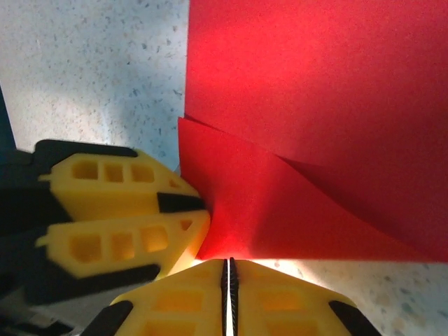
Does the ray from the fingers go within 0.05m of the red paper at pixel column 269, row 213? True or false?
True
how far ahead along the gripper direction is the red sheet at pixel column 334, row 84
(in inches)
0.3
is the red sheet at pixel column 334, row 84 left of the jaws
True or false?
False
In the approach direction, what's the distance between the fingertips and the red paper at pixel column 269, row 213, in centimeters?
1.2
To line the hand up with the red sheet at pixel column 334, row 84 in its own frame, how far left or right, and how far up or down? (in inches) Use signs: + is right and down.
(1.1, -2.4)
